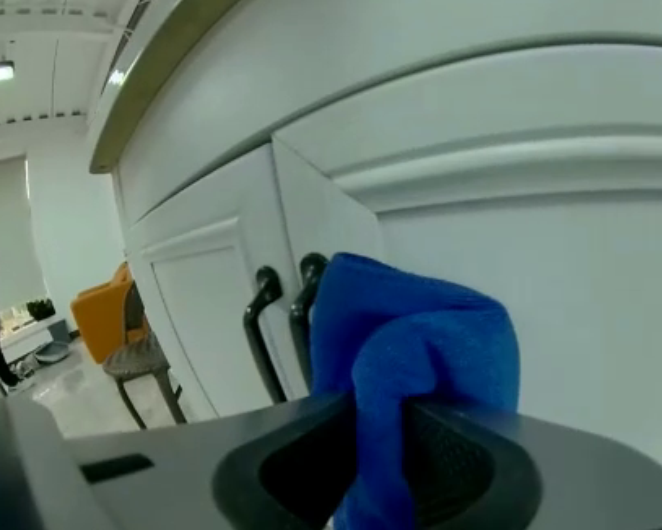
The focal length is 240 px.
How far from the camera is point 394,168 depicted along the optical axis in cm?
8.4

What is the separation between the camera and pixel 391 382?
3.41 inches

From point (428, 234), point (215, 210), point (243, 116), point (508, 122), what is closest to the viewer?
point (508, 122)

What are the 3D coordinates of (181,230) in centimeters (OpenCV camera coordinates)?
(-12.2, -2.8, 19.2)

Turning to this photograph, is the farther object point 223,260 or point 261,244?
point 223,260

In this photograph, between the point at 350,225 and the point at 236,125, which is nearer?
the point at 350,225

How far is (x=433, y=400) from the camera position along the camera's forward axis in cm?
7.7

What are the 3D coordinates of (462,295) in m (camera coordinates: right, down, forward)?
(0.052, 0.012, 0.088)

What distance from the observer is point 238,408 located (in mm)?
263

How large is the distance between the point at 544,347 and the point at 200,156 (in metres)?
0.211

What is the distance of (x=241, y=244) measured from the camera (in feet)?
0.492

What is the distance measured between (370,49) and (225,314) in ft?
0.635

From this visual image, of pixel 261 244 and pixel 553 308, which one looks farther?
pixel 261 244

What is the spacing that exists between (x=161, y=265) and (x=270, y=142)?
208 millimetres

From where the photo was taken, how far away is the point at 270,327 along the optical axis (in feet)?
0.522

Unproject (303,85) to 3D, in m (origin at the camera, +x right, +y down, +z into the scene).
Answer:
(-0.015, -0.077, 0.094)

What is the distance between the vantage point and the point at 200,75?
0.131 metres

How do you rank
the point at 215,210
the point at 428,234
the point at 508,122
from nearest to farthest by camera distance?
1. the point at 508,122
2. the point at 428,234
3. the point at 215,210

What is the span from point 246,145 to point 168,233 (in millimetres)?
135

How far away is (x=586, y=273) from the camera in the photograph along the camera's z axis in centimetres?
5.5

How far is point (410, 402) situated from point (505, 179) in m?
0.085

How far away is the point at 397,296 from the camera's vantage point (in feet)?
0.310

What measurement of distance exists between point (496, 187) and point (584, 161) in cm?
3.0
